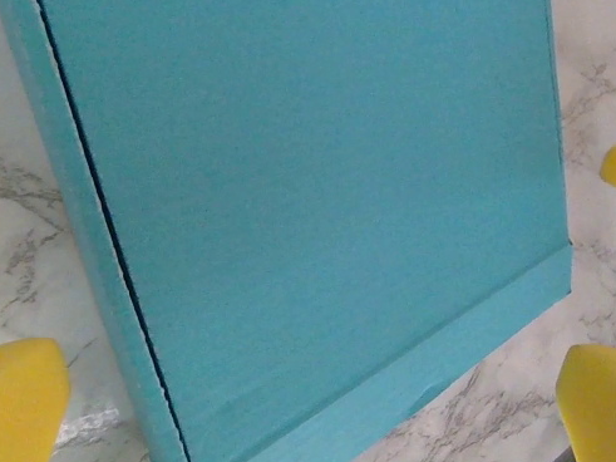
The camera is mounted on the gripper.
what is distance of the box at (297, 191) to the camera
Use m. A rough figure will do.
Its depth is about 0.13 m.
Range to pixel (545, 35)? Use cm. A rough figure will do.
Around 20 cm.
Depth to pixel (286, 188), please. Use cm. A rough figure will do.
Its depth is about 13 cm.
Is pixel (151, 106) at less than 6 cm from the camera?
no
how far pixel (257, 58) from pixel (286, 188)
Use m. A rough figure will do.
I'd say 0.03 m.
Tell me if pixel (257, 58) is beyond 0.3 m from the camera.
no
